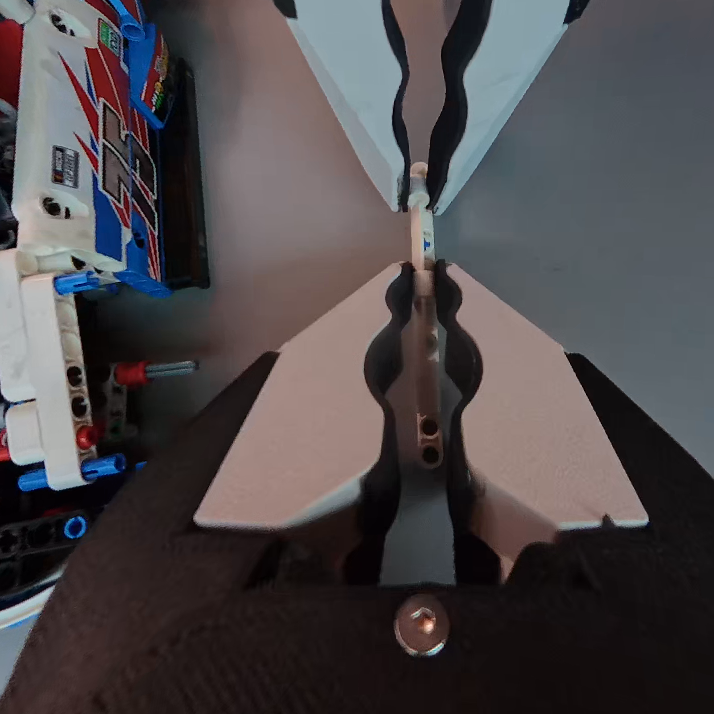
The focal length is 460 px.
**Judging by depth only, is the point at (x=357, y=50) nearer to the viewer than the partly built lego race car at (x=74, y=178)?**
yes

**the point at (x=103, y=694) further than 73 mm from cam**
no

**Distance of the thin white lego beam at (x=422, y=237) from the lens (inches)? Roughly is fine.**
6

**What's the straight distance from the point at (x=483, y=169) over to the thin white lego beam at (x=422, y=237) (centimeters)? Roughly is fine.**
4

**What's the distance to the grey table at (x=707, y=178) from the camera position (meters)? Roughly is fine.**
0.14

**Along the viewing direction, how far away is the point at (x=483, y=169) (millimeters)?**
159

